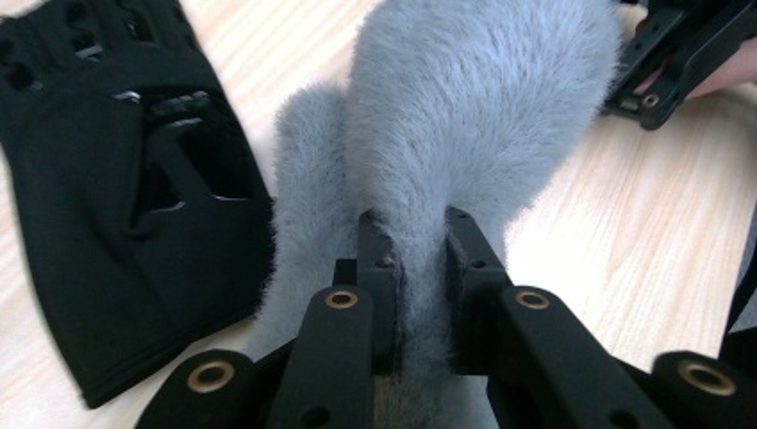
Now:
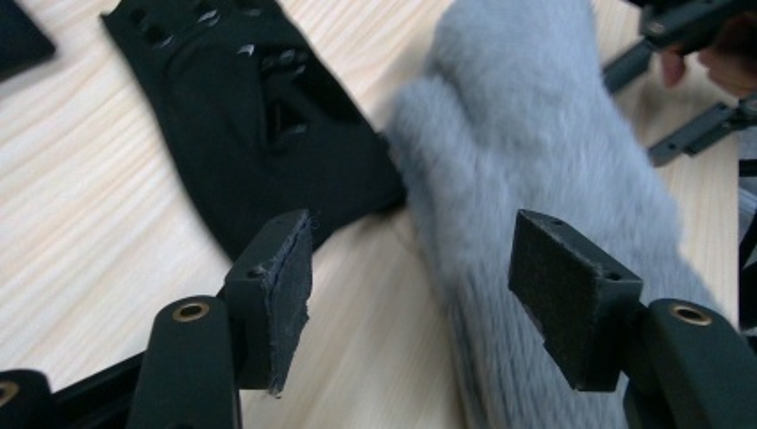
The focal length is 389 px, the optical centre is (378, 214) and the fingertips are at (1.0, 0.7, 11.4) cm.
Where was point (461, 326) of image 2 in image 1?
out of view
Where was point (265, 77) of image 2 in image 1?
[148, 132]
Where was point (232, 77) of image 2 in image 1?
[107, 135]
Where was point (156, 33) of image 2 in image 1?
[23, 72]
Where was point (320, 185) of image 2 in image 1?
[186, 278]
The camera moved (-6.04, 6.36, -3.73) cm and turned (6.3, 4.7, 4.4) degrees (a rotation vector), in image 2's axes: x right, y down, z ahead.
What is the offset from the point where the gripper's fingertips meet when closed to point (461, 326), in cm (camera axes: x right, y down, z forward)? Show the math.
In image 1: out of view, so can't triangulate
Estimated depth: about 16.5 cm
Right of the camera = (x - centre x) * depth / focal length = (461 - 378) * 16.5 / 389 = 3.5 cm
Down from the camera = (y - centre y) * depth / focal length = (326 - 214) * 16.5 / 389 = 4.8 cm
Offset = (right, down, depth) - fingertips = (3.5, 4.8, 16.5) - (1.0, 0.7, 11.4) = (2.5, 4.1, 5.1) cm
Would the fingertips close on that exact spot? no
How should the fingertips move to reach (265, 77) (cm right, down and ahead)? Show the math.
In image 1: (148, 132)
Lens distortion: small
Corrected for the turn = (148, 132) rotated by (-6.3, -4.7, -4.4) degrees = (102, 192)
Disparity in x = 102 - 265 = -163 px
Pixels from centre = 102 - 378 = -276 px
Depth = (focal length * move right - pixels from centre * move ahead) / disparity = (389 * (-6.04) - (-276) * (-3.73)) / (-163) = (-2349.56 - 1029.48) / (-163) = -3379.04 / (-163) = 20.7 cm
Right of the camera = (x - centre x) * depth / focal length = (265 - 378) * 20.7 / 389 = -6.0 cm
Down from the camera = (y - centre y) * depth / focal length = (77 - 214) * 20.7 / 389 = -7.3 cm
Offset = (right, down, depth) - fingertips = (-6.0, -7.3, 20.7) - (1.0, 0.7, 11.4) = (-7.0, -8.0, 9.3) cm
Would the fingertips close on that exact spot? no
